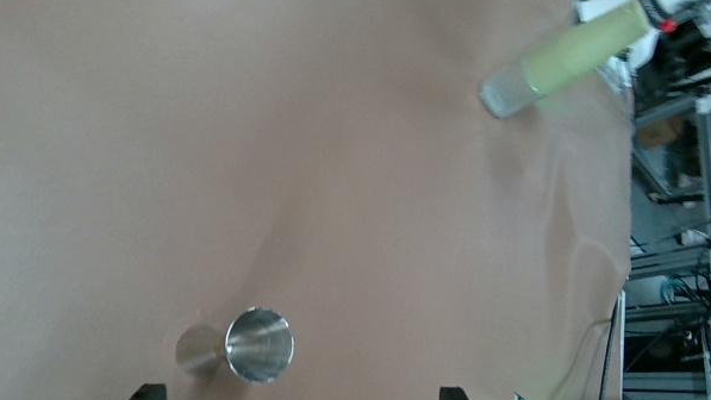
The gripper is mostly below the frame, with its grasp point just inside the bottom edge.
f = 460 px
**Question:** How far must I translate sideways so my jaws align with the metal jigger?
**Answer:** 4.1 centimeters to the left.

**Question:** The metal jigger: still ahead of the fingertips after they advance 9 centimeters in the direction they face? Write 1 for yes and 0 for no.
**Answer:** 1

